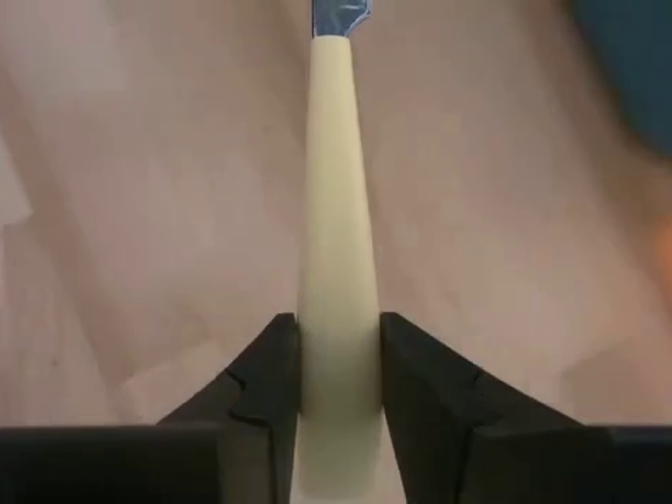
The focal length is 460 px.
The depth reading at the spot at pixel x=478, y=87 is 229 mm.
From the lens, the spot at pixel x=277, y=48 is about 209 mm away.
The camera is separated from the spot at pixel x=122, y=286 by 184 mm.
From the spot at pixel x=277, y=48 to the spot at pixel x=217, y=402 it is 187 mm.
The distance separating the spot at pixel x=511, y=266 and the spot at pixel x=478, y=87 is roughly 89 mm.
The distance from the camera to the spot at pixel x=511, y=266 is 224 mm.
